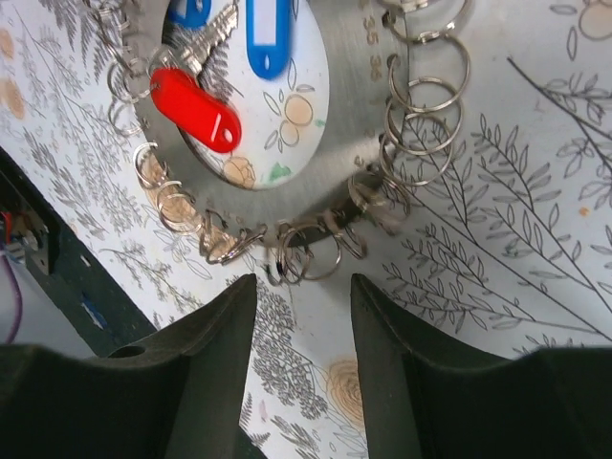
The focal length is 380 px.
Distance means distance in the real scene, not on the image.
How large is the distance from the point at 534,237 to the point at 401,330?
54 millimetres

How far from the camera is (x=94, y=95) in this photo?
0.705 ft

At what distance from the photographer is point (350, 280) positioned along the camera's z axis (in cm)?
15.4

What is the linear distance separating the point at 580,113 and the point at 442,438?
87 millimetres

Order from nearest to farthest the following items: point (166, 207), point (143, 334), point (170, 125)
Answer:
point (170, 125), point (166, 207), point (143, 334)

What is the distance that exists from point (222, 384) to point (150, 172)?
0.498 feet

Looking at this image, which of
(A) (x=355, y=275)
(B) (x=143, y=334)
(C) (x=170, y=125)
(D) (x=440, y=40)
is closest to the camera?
(D) (x=440, y=40)

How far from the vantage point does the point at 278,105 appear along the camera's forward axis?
5.74 inches

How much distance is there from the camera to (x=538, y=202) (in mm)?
106

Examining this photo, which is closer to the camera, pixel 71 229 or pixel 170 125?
pixel 170 125

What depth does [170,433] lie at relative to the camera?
0.208 feet

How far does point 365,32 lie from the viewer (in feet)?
0.386

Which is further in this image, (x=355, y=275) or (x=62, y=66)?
(x=62, y=66)

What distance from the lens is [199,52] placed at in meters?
0.159

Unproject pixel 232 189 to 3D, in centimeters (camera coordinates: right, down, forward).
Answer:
(-3.4, -2.0, 17.4)

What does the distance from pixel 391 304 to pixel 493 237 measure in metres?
0.040

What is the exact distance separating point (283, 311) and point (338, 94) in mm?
104

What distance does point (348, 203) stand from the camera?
14.1 cm

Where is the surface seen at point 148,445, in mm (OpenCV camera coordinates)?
(-25, 33, 58)

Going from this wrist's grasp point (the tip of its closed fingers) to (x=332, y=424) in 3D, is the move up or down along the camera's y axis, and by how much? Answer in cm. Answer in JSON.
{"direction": "down", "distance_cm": 7.8}

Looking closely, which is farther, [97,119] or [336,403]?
[97,119]

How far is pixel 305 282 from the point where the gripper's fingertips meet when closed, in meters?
0.020

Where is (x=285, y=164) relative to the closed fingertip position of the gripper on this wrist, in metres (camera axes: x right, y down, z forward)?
(-0.007, -0.047, 0.004)

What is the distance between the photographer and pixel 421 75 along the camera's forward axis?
0.113m

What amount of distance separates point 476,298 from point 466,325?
0.012 m

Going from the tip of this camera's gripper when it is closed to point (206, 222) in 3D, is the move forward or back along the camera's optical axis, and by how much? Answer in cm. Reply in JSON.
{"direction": "forward", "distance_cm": 4.4}

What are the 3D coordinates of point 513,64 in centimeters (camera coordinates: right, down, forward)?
(5.5, -4.5, 9.9)
